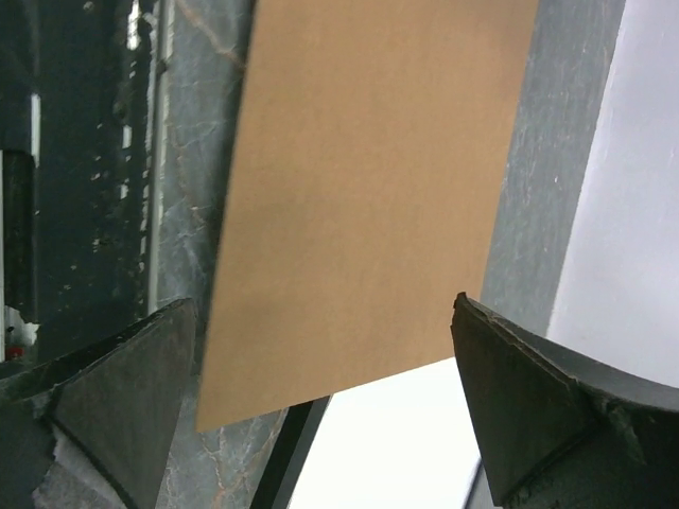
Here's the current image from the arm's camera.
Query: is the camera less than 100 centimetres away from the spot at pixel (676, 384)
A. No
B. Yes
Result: B. Yes
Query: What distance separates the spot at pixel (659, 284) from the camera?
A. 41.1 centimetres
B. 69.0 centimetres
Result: B. 69.0 centimetres
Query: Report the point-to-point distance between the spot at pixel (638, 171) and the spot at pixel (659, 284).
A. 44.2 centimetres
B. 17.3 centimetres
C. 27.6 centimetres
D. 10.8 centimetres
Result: B. 17.3 centimetres
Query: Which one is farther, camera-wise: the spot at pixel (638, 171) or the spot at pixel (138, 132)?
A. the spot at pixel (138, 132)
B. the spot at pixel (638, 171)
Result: B. the spot at pixel (638, 171)
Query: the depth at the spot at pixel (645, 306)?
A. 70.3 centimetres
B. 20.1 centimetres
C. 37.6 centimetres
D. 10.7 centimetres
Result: A. 70.3 centimetres
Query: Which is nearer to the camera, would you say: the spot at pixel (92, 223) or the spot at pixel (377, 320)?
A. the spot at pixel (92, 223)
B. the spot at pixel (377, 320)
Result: A. the spot at pixel (92, 223)
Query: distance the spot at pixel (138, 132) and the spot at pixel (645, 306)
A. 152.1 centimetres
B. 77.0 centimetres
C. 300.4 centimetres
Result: B. 77.0 centimetres
